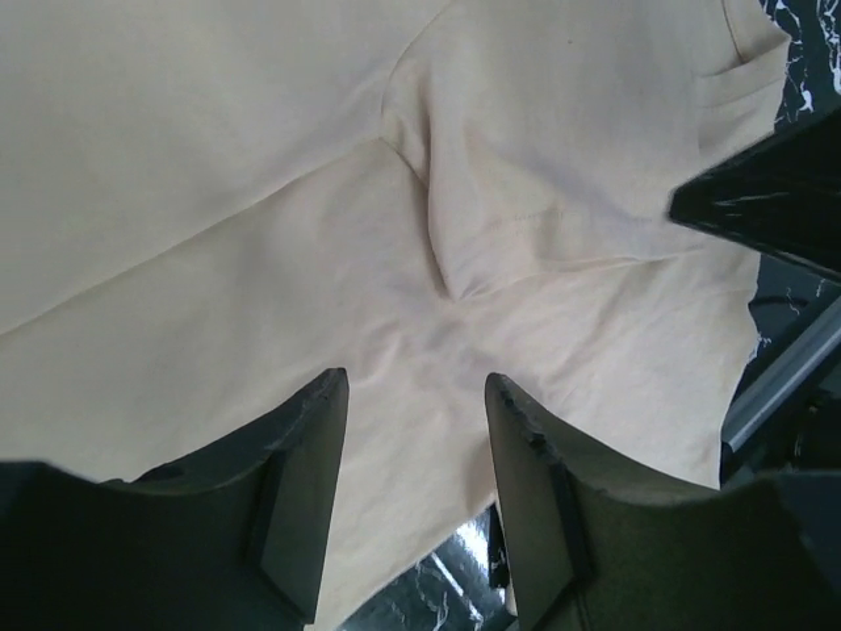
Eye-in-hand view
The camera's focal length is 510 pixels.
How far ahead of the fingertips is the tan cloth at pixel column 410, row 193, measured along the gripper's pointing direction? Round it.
10 centimetres

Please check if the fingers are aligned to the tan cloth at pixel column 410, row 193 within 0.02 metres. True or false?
true

